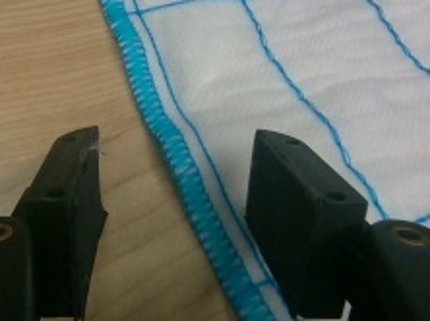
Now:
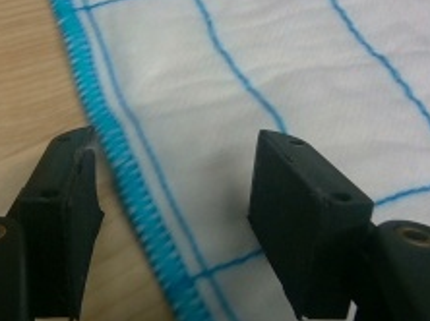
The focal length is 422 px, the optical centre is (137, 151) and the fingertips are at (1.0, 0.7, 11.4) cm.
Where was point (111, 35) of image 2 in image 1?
[165, 41]
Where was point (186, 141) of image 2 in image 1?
[245, 150]
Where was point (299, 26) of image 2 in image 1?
[348, 37]
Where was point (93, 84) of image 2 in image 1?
[150, 89]
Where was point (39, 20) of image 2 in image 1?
[91, 23]
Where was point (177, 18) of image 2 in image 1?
[228, 26]
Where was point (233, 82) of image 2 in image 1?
[286, 91]
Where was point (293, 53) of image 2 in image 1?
[343, 64]
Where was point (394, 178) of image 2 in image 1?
out of view
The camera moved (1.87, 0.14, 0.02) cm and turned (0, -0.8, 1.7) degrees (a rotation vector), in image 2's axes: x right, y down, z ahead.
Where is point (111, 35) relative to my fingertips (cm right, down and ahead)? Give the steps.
Match in image 1: (165, 41)
Lens distortion: small
Without the rotation = (165, 41) rotated by (0, 0.8, -1.7) degrees = (168, 40)
Shift in x = 168 - 111 = 57 px
Pixels from centre = 168 - 137 = 31 px
Depth = (focal length * move right - pixels from centre * move ahead) / shift = (422 * 1.87 - 31 * 0.02) / 57 = (789.14 - 0.62) / 57 = 788.52 / 57 = 13.8 cm
Right of the camera = (x - centre x) * depth / focal length = (111 - 137) * 13.8 / 422 = -0.9 cm
Down from the camera = (y - centre y) * depth / focal length = (35 - 151) * 13.8 / 422 = -3.8 cm
From the fingertips = (right, down, depth) - fingertips = (-0.9, -3.8, 13.8) - (1.0, 0.7, 11.4) = (-1.9, -4.5, 2.4) cm
Between the fingers? no
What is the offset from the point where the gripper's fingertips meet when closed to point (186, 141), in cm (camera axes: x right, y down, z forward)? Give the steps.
Match in image 1: (245, 150)
Lens distortion: small
Without the rotation = (245, 150) rotated by (0, 0.8, -1.7) degrees = (251, 147)
Shift in x = 251 - 186 = 65 px
Pixels from centre = 251 - 137 = 114 px
Depth = (focal length * move right - pixels from centre * move ahead) / shift = (422 * 1.87 - 114 * 0.02) / 65 = (789.14 - 2.28) / 65 = 786.86 / 65 = 12.1 cm
Right of the camera = (x - centre x) * depth / focal length = (186 - 137) * 12.1 / 422 = 1.4 cm
Down from the camera = (y - centre y) * depth / focal length = (141 - 151) * 12.1 / 422 = -0.3 cm
From the fingertips = (right, down, depth) - fingertips = (1.4, -0.3, 12.1) - (1.0, 0.7, 11.4) = (0.4, -1.0, 0.7) cm
Between the fingers? maybe
